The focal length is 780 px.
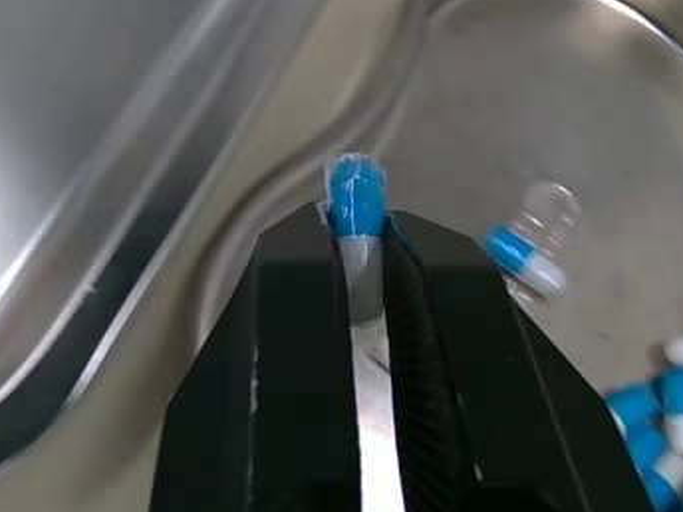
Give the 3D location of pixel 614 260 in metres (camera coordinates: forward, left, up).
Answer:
(0.202, -0.069, -0.001)

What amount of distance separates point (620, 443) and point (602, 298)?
135 mm

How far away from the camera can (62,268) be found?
0.169 meters

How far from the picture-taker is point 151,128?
0.185 m

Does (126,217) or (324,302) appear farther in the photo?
(126,217)

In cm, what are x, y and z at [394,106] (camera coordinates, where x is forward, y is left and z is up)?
(19.7, -1.3, 3.9)

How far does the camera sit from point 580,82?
21.6 cm

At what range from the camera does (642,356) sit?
0.193 metres

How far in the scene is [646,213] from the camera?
0.685 feet

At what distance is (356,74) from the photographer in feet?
0.679

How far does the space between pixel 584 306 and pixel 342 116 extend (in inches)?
3.02

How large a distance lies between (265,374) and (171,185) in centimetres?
9.5

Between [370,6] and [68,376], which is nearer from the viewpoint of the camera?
[68,376]

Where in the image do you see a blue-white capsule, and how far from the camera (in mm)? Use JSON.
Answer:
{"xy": [354, 201], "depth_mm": 101}

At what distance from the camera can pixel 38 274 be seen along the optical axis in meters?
0.167

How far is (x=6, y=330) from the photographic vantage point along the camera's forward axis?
162mm
